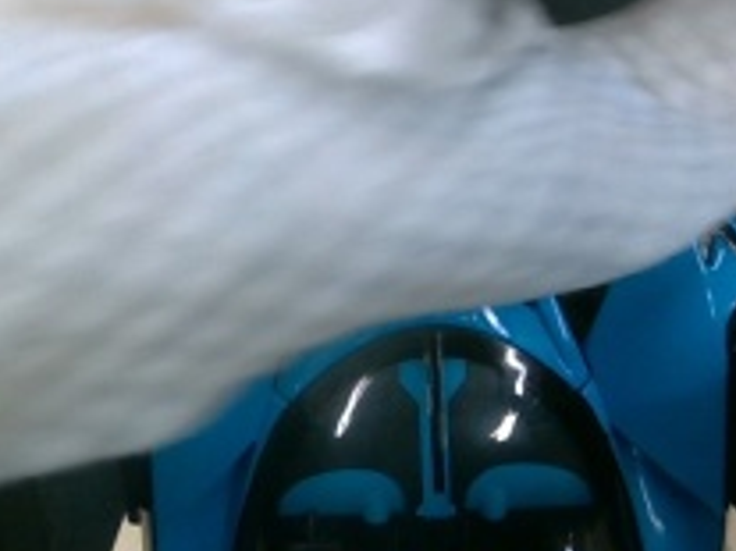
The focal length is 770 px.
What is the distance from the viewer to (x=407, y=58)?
0.064 meters

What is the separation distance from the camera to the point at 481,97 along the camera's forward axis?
65 mm

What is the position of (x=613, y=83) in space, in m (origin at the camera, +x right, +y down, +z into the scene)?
(0.022, -0.018, 0.071)

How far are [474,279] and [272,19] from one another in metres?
0.028

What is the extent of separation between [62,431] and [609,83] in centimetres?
5.8

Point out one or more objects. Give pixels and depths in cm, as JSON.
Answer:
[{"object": "blue toy car", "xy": [446, 492], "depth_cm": 7.2}]

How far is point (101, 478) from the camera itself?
0.074 metres

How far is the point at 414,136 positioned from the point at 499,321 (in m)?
0.020

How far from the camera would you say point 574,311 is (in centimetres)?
7.4

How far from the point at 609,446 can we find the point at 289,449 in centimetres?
3.0

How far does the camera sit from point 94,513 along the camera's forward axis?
0.242ft

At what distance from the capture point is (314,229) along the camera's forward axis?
6.1 cm

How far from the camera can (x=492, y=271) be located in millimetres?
67

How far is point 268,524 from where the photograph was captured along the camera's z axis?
0.240 ft

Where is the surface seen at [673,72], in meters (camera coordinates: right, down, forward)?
(0.029, -0.019, 0.072)
